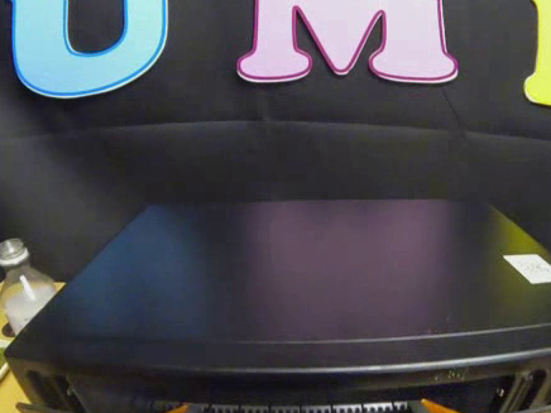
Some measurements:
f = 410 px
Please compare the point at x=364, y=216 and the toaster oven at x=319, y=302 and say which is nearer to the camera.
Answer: The toaster oven at x=319, y=302 is the nearer one.
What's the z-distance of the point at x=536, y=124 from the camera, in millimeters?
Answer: Close to 658 millimeters.
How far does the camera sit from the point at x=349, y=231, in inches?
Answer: 11.4 inches.
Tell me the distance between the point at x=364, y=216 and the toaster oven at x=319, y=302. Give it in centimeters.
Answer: I get 13.5 centimeters.
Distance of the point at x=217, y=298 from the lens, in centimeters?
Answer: Looks like 21.2 centimeters.
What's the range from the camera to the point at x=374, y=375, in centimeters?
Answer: Estimated at 14.9 centimeters.
